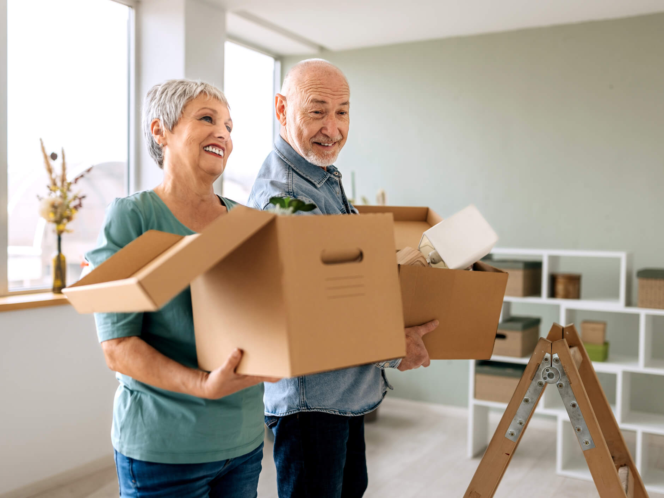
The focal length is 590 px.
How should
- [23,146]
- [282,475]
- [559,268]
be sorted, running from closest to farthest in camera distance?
[282,475] < [23,146] < [559,268]

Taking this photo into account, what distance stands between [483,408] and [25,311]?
248 cm

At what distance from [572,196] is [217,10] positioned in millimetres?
2411

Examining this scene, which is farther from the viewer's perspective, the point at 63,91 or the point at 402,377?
the point at 402,377

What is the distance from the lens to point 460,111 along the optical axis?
398 centimetres

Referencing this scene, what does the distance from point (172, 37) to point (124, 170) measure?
79 cm

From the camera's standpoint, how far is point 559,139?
145 inches

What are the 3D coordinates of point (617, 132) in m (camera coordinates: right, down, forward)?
(1.73, -0.70, 3.53)

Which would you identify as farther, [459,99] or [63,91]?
[459,99]

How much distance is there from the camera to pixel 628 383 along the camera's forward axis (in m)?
3.07

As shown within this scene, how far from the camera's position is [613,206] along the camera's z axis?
3.55m

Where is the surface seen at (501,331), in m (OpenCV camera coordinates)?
(0.94, 0.46, 3.27)

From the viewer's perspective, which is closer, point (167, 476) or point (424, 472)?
point (167, 476)

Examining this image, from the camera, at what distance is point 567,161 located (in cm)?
367

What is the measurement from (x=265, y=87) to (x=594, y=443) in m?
3.60

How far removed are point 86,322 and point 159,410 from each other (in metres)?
2.08

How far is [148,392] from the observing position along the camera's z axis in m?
1.07

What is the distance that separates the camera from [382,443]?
136 inches

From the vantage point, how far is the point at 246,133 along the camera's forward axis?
419cm

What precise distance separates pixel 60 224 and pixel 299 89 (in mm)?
1953

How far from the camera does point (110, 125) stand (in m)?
3.33

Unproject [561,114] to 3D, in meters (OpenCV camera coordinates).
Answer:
(1.44, -0.85, 3.67)

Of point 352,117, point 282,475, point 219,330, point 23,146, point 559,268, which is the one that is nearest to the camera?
point 219,330
